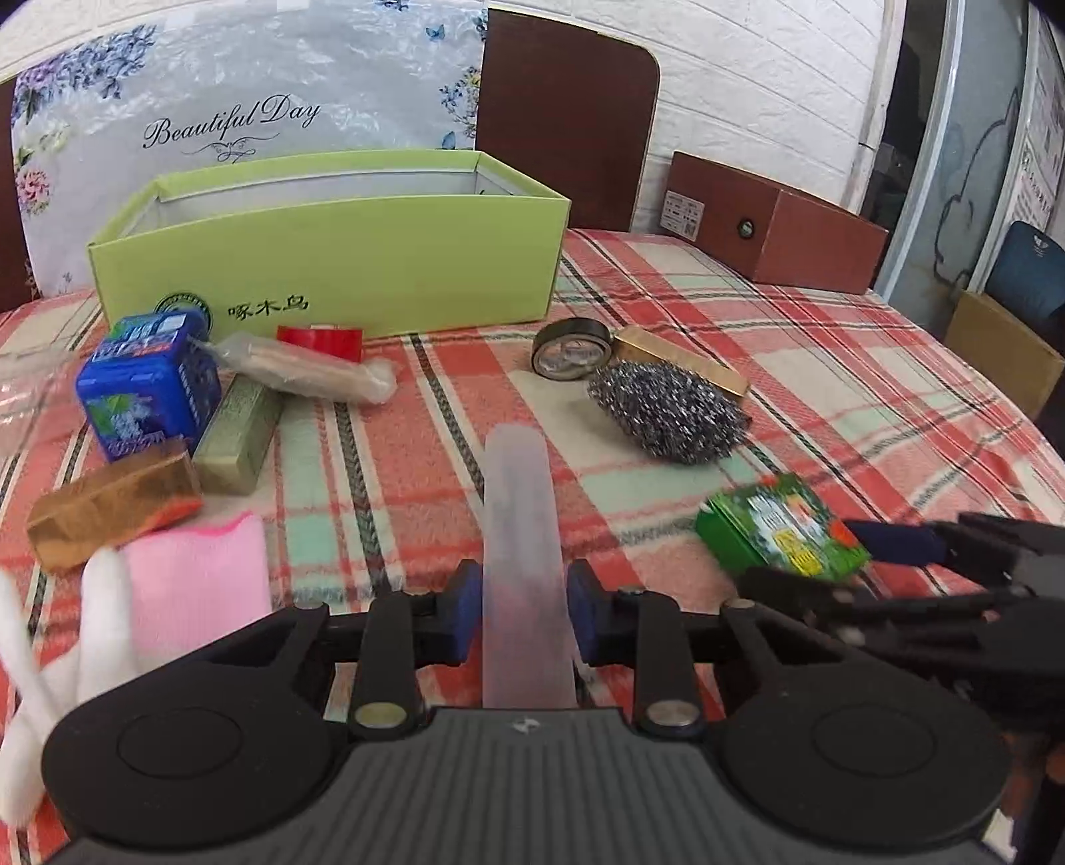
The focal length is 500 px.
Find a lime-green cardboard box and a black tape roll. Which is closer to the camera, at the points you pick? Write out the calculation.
Lime-green cardboard box: at (379, 241), depth ≈ 23.8 cm
Black tape roll: at (571, 349), depth ≈ 26.6 cm
Compare the depths: 23.8 < 26.6
Answer: lime-green cardboard box
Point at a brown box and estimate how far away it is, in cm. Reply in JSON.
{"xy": [778, 235], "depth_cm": 43.4}
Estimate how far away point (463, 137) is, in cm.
41.2
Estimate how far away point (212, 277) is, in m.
0.206
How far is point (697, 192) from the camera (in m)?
0.498
